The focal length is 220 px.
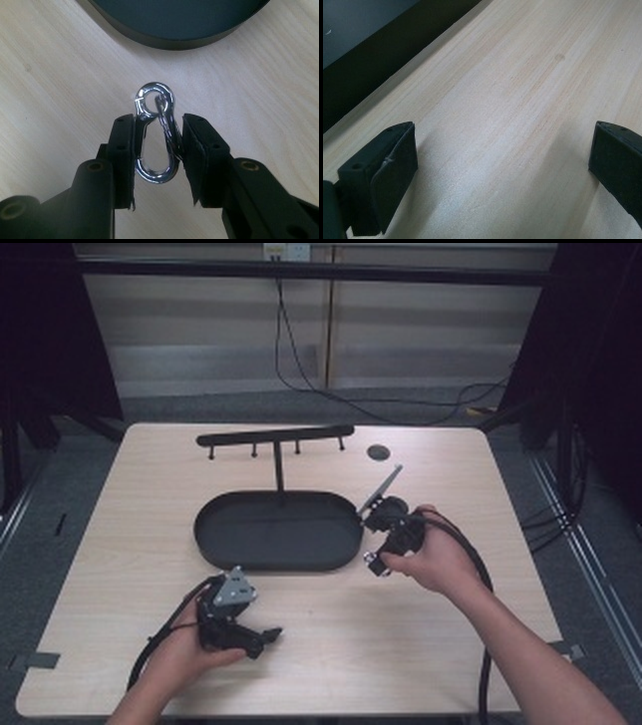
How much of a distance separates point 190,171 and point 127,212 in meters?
0.112

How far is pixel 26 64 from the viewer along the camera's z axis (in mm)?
169

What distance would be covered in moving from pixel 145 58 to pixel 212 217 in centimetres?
14.3

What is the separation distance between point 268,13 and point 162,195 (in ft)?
0.551

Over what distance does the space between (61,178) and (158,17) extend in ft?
0.508

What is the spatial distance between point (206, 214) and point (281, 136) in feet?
0.289

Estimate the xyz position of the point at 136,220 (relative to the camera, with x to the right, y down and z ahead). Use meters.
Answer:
(-0.020, 0.086, 0.182)

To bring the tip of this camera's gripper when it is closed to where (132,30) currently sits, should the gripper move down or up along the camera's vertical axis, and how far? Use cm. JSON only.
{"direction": "up", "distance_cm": 6.8}

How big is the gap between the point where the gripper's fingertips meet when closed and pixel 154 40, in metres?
0.074

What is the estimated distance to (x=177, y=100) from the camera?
0.177 m

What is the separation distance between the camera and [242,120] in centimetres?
18.0

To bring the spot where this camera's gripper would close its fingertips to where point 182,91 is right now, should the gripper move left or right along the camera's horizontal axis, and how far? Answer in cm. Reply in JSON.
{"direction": "right", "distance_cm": 1.9}

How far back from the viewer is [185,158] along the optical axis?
0.097 m

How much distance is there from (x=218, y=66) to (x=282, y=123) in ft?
0.226

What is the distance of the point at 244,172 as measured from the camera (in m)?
0.069

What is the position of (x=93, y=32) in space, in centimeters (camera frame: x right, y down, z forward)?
(-5.4, -7.0, 17.0)

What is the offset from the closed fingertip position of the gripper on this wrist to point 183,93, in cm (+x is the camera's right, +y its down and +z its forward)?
(2.1, -2.7, 6.4)

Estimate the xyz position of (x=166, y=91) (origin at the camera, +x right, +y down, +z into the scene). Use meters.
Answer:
(0.003, -0.012, 0.094)

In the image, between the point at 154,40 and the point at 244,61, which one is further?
the point at 244,61

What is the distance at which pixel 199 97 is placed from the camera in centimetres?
17.8

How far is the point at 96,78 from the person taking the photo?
173 millimetres

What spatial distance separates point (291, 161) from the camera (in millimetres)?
184

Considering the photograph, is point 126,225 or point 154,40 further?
point 126,225

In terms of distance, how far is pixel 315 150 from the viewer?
18.4cm

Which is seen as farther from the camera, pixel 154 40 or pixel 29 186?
pixel 29 186
